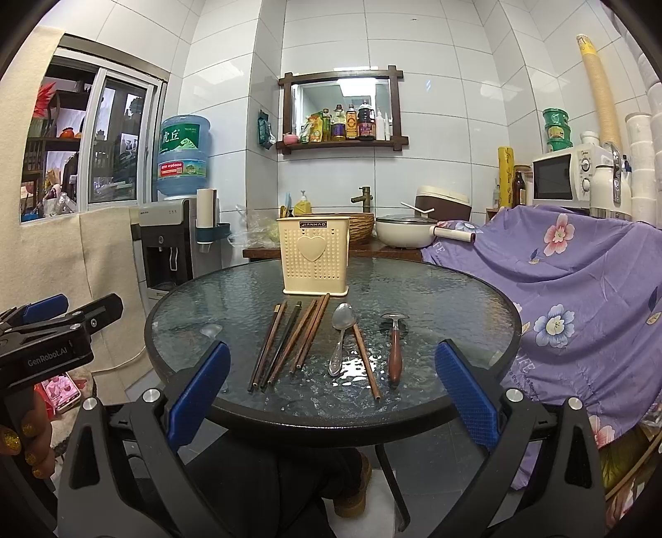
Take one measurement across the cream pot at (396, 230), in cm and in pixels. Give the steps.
Physical size ≈ 12.4 cm
Edge pixels: (424, 247), (426, 217)
Apparent size = √((426 - 424)² + (247 - 217)²) = 30 px
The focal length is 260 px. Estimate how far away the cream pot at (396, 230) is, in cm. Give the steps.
Depth = focal length × physical size / apparent size = 260 × 12.4 / 30 = 107.5 cm
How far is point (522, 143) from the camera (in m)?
1.017
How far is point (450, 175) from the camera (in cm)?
131.5
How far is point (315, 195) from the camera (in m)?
1.486
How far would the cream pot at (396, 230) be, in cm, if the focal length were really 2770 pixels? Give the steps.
Depth = focal length × physical size / apparent size = 2770 × 12.4 / 30 = 1144.9 cm
